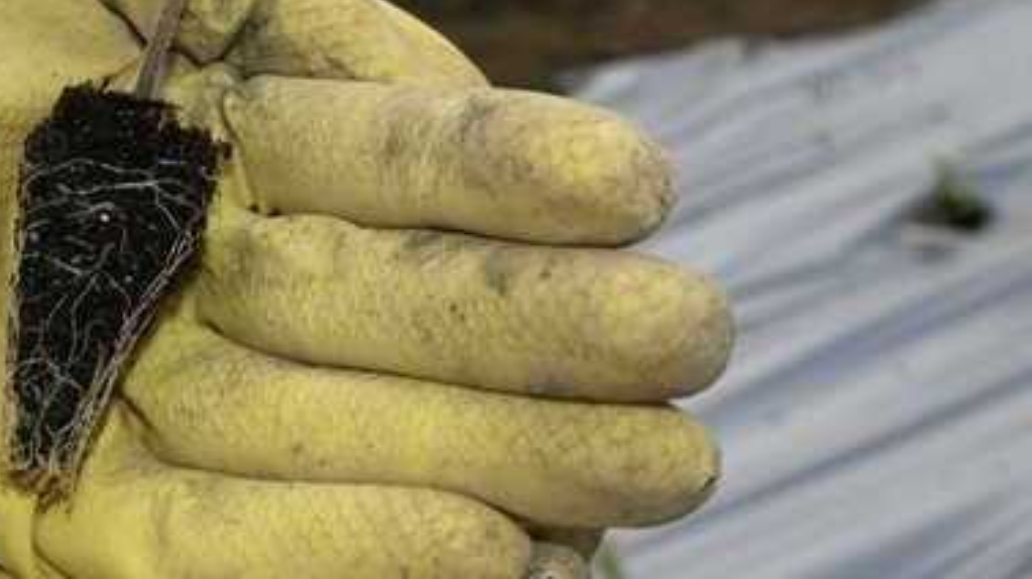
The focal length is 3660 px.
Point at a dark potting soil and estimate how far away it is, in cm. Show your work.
Pixel: (96, 263)
Endpoints: (31, 487), (140, 99)
Span in the image = sqrt((140 - 31)**2 + (487 - 99)**2) = 403 px
Actual span ~ 6.6 cm
Distance from the camera = focal length * actual span / span in the image = 3660 * 6.6 / 403 = 59.9 cm
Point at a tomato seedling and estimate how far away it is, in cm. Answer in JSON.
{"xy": [132, 140], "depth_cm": 61.3}
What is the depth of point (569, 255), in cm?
58.3
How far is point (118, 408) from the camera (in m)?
0.627
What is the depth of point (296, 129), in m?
0.624
